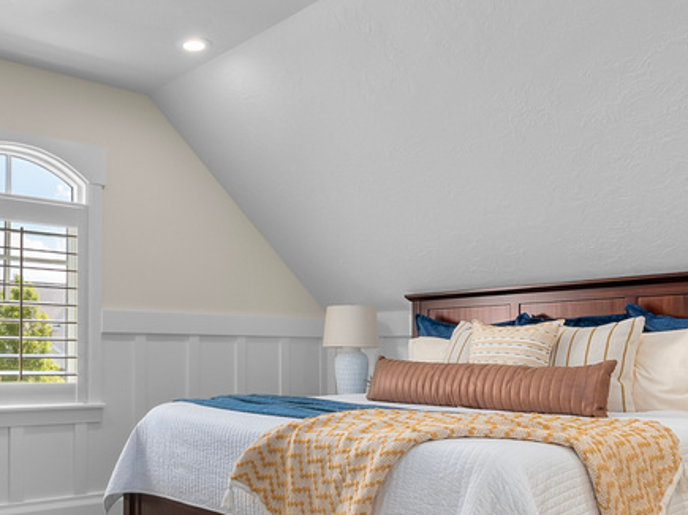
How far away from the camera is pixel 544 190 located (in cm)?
364

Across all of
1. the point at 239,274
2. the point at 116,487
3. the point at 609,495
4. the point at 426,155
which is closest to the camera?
the point at 609,495

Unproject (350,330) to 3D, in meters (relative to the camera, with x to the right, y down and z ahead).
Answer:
(0.01, 0.43, 4.33)

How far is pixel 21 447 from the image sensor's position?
3.47m

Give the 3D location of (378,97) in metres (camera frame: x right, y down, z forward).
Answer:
(0.12, -0.71, 3.60)

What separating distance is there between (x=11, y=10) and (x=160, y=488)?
85.0 inches

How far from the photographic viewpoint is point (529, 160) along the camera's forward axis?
3.55 meters

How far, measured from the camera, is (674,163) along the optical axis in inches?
129

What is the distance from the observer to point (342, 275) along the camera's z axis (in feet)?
15.6

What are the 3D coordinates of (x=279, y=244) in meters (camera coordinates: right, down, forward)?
(-0.43, -0.08, 4.81)

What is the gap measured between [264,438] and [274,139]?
7.06 feet

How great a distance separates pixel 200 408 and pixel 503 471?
137cm

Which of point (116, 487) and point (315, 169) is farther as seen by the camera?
point (315, 169)

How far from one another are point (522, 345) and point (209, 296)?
1832 mm

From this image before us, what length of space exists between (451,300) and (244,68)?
5.53 feet

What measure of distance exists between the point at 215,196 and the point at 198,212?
0.60 ft

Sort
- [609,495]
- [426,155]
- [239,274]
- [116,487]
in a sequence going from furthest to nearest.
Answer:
1. [239,274]
2. [426,155]
3. [116,487]
4. [609,495]

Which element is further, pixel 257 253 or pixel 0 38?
pixel 257 253

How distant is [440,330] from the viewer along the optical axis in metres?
4.23

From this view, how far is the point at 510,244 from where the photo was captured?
3.98m

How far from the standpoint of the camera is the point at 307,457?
7.27 feet

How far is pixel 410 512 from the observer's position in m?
1.97

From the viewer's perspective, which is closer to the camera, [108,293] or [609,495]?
[609,495]
